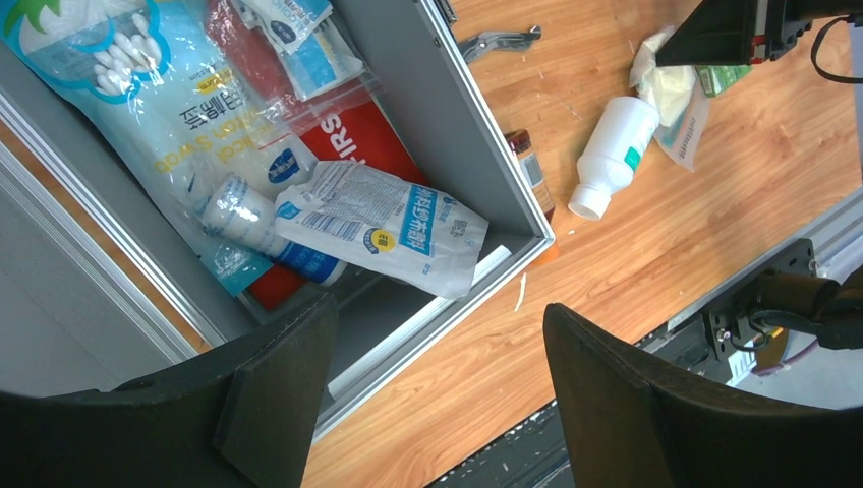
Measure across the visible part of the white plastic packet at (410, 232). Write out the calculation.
Real span ≈ 11.1 cm
Edge pixels: (289, 187), (478, 258)
Span in the image = √((478 − 289)² + (258 − 187)²) = 202 px
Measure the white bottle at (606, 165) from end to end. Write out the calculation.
Real span ≈ 10.3 cm
Edge pixels: (582, 215), (640, 100)
Span in the image = √((640 − 582)² + (215 − 100)²) = 129 px
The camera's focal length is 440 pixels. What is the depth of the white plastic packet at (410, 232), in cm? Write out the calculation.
Depth = focal length × real span / span in the image = 440 × 11.1 / 202 = 24.2 cm
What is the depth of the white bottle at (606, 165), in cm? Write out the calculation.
Depth = focal length × real span / span in the image = 440 × 10.3 / 129 = 35.1 cm
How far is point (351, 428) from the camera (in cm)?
32.3
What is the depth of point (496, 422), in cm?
37.7
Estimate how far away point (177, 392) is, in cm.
6.4
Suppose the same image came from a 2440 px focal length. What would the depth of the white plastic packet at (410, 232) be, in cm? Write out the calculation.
Depth = focal length × real span / span in the image = 2440 × 11.1 / 202 = 134.1 cm
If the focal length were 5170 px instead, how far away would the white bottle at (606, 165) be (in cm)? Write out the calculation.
Depth = focal length × real span / span in the image = 5170 × 10.3 / 129 = 412.8 cm
